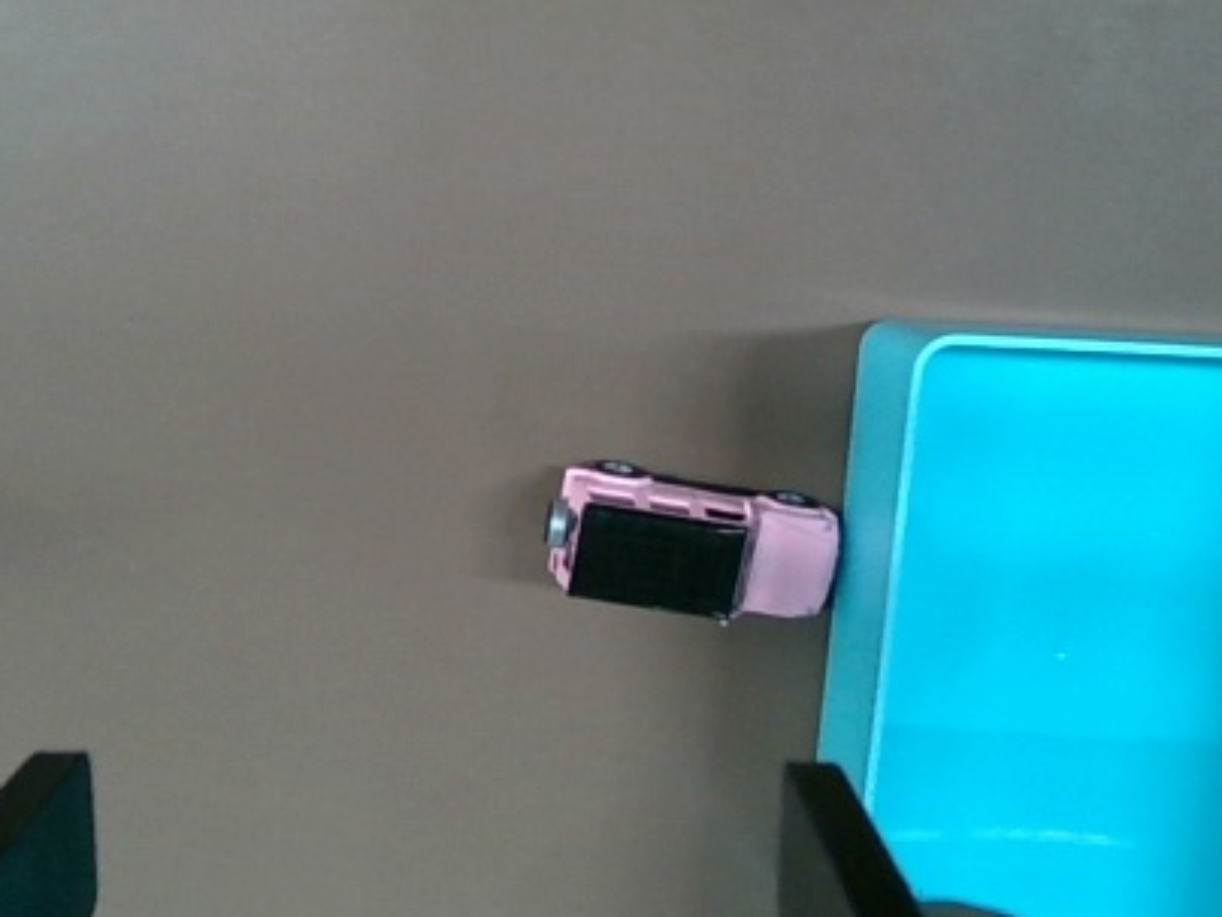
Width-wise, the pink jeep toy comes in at 53 millimeters.
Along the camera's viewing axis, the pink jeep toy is 493 millimeters out.
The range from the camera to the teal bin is 556 millimeters.
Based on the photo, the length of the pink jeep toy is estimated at 129 millimeters.
